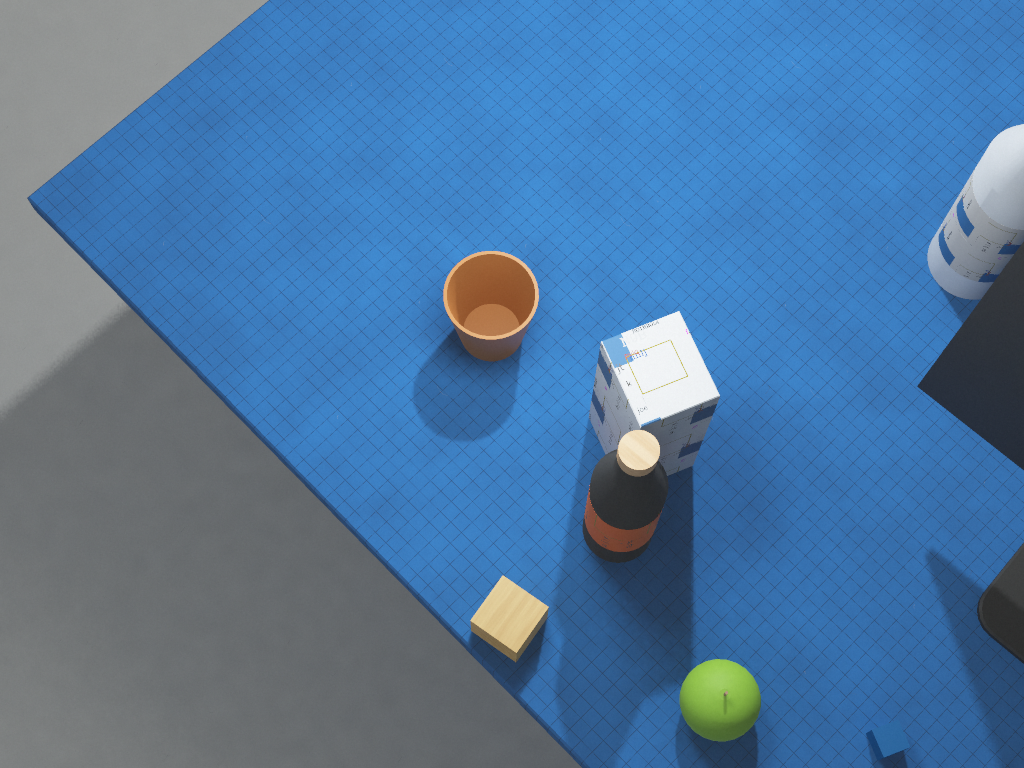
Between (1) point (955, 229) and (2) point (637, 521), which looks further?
(1) point (955, 229)

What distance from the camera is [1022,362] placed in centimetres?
115.3

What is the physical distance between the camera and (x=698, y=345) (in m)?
1.449

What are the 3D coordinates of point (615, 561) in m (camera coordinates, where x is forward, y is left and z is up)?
(1.380, -0.087, -0.149)

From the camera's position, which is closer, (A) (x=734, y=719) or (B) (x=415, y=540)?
(A) (x=734, y=719)

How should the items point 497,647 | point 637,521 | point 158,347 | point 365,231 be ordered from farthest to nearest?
1. point 158,347
2. point 365,231
3. point 497,647
4. point 637,521

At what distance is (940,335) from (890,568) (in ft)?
0.717

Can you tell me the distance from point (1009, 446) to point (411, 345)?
0.512 metres

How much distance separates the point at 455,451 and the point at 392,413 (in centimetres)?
6.5

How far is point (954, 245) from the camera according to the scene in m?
1.403

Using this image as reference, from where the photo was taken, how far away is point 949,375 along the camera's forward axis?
4.094ft

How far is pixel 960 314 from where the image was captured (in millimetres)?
1459

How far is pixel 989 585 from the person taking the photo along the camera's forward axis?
1.373 m

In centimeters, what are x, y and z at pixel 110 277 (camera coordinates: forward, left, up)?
(146.7, 35.9, 9.5)

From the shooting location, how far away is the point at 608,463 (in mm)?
1240

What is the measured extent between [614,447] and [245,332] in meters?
0.347

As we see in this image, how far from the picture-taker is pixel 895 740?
4.313ft

